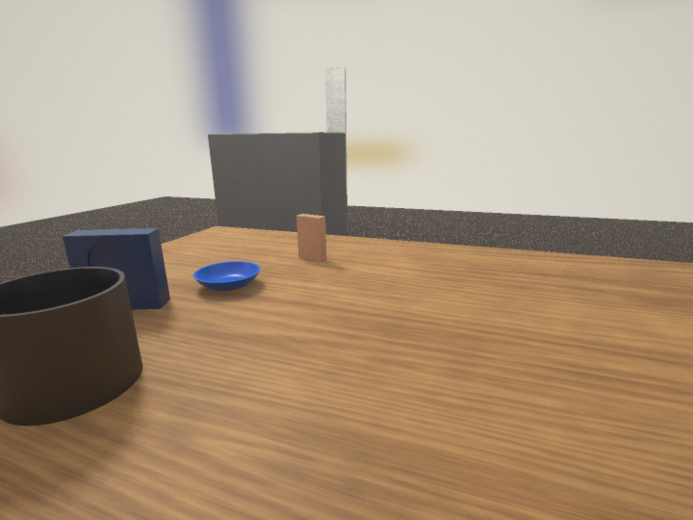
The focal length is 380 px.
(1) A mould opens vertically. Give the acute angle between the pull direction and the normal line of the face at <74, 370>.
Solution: 90°.
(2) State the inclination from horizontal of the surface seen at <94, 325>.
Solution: 90°.
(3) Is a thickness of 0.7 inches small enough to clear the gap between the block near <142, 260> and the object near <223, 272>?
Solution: Yes.
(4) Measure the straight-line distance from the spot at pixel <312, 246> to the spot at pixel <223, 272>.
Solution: 5.1 inches.
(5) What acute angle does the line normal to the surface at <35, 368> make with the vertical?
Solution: 90°.
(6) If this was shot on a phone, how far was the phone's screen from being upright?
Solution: 18°.
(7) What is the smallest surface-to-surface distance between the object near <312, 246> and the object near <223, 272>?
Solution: 3.6 inches.
